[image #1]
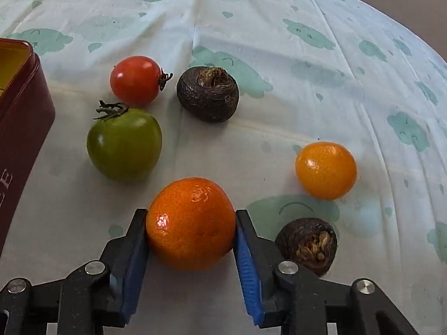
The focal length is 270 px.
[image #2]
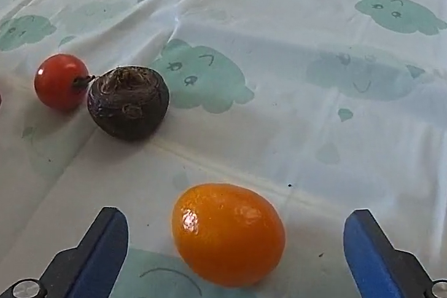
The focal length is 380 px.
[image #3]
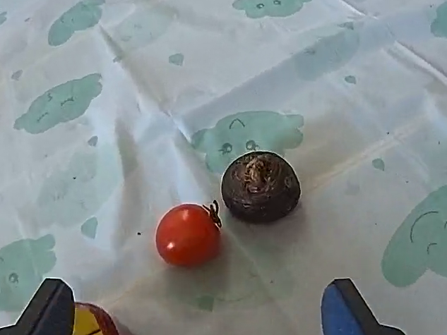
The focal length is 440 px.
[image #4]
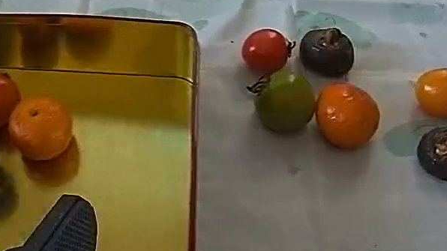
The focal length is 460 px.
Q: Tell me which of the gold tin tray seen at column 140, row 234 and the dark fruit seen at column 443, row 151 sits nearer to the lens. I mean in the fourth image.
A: The gold tin tray
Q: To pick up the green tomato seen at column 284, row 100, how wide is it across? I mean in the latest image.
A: 3.4 centimeters
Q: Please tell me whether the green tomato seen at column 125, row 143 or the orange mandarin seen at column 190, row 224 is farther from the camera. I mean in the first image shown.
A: The green tomato
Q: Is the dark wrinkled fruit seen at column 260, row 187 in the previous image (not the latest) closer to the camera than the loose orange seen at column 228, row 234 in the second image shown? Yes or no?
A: No
